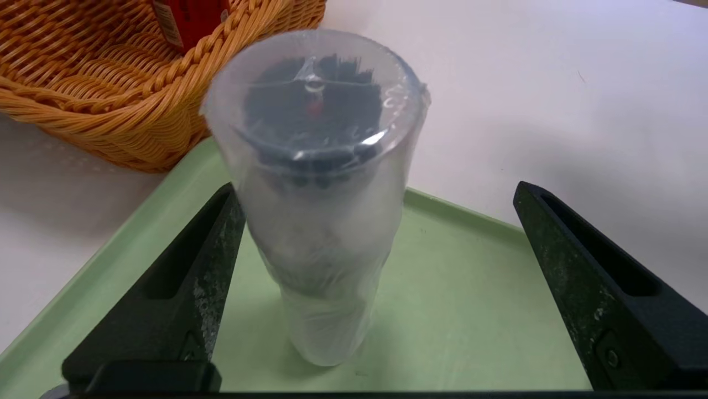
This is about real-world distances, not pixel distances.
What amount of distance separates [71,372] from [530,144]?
0.946 feet

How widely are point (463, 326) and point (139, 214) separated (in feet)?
0.650

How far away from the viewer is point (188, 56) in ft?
0.580

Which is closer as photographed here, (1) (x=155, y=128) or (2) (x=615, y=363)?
(2) (x=615, y=363)

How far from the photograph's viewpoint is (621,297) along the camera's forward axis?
0.073m

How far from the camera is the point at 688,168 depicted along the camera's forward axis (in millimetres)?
263

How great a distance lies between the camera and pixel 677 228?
0.233 meters

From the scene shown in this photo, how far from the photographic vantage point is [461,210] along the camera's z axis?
223mm

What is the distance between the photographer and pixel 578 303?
0.087 meters

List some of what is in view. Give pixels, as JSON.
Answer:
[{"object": "clear cap", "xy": [321, 221]}]

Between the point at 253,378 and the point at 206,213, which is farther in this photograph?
the point at 253,378

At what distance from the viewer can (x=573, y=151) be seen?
0.884 feet

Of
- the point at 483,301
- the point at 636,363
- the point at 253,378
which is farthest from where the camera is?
the point at 483,301

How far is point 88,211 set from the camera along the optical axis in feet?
0.733

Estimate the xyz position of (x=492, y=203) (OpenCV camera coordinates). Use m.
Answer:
(0.094, 0.001, 0.239)

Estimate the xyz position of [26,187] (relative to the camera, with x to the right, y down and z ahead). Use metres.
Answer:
(-0.215, -0.009, 0.232)

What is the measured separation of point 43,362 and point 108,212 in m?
0.088

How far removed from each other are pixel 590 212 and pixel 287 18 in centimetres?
25.3
